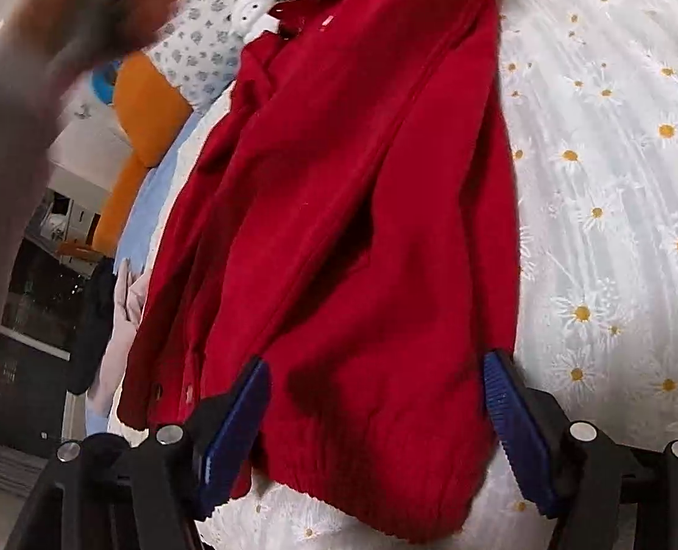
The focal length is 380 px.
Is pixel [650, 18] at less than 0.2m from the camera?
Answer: Yes.
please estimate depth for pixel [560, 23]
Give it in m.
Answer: 0.128m.
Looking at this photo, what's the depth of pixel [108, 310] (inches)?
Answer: 24.1in.
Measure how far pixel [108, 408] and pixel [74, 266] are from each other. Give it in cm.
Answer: 237.5cm.
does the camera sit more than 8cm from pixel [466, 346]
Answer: Yes.
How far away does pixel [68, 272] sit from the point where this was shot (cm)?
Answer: 248.2cm.
